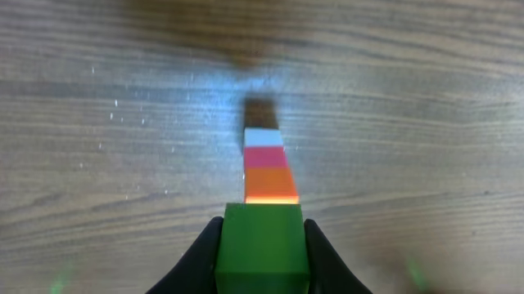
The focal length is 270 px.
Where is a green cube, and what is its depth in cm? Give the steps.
Location: (263, 265)
Edges: (219, 248), (305, 248)
Apparent size = 305 − 219 = 86 px
Actual size ≈ 2.6 cm
Depth = focal length × actual size / apparent size = 270 × 2.6 / 86 = 8.2 cm
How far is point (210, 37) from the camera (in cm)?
15.9
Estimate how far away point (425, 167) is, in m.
0.229
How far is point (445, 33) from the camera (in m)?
0.170
